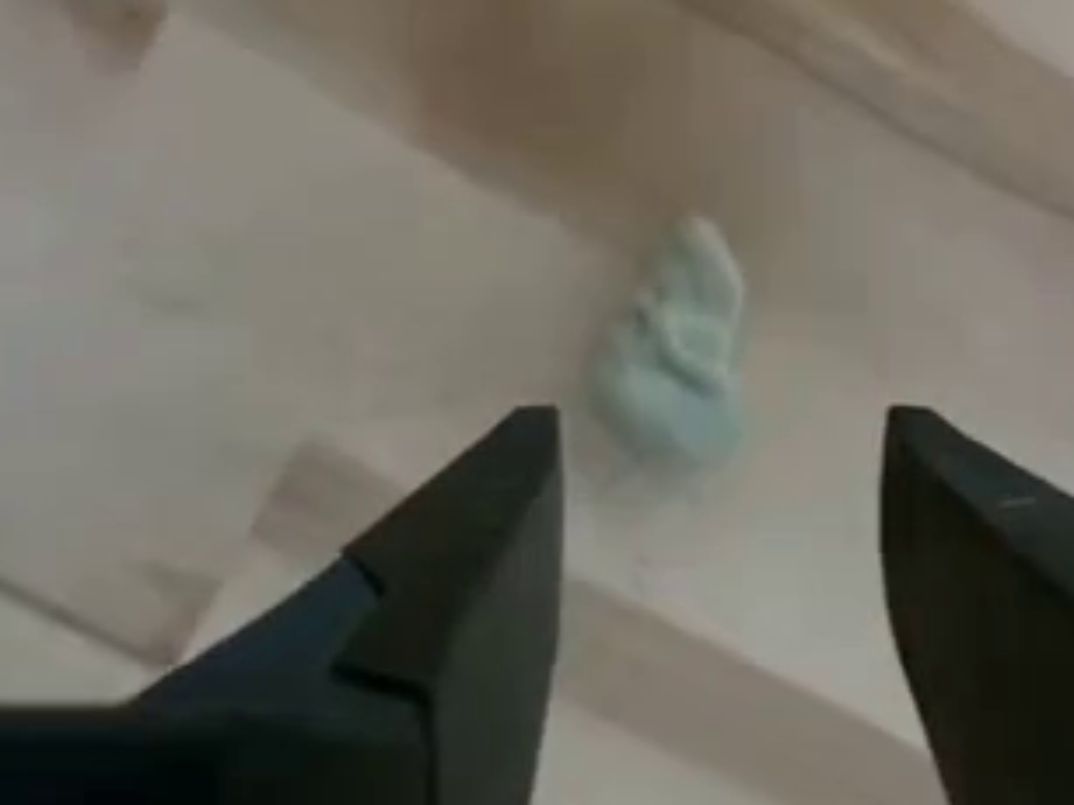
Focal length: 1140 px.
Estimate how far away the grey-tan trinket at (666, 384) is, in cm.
17.0
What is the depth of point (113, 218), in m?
0.158
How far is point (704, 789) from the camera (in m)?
0.178
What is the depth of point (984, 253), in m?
0.169
